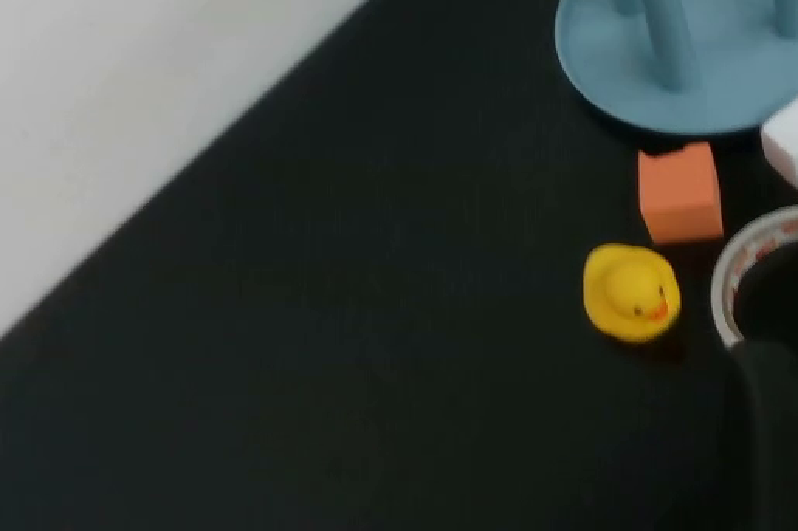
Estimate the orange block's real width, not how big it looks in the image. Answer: Around 3.9 cm.
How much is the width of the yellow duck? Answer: Around 4.8 cm.
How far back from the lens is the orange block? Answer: Around 48.4 cm.
